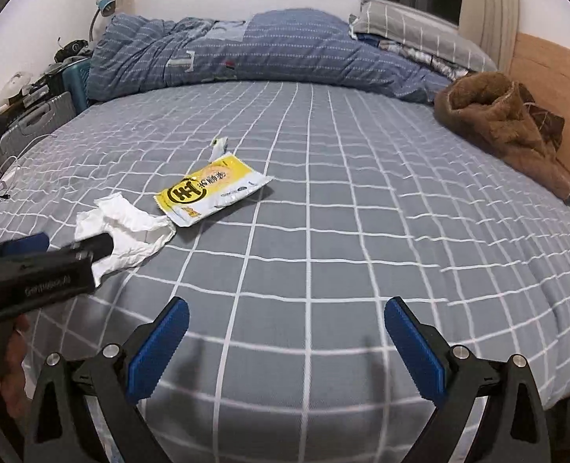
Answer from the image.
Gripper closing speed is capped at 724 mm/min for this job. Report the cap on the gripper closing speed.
The gripper closing speed is capped at 724 mm/min.
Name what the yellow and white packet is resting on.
The grey checked bed sheet
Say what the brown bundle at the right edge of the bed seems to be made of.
Soft, plush fabric
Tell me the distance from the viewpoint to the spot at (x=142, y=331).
3.0 in
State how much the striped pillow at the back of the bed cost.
Can't tell from the photo
